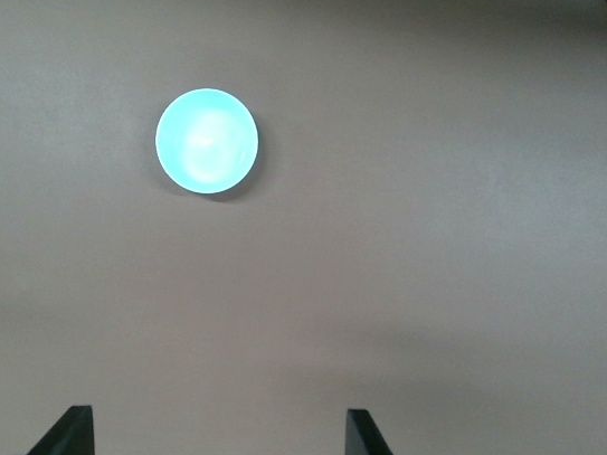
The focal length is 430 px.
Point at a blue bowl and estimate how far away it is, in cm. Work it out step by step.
Location: (208, 139)
Edge pixels: (206, 88), (206, 192)
Size in the image = 192 - 88 = 104 px
Real size ≈ 12.0 cm
Depth = focal length · real size / size in the image = 430 · 12.0 / 104 = 49.6 cm
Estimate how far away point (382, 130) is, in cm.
53.7
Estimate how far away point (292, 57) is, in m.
0.530
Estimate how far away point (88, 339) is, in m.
0.575
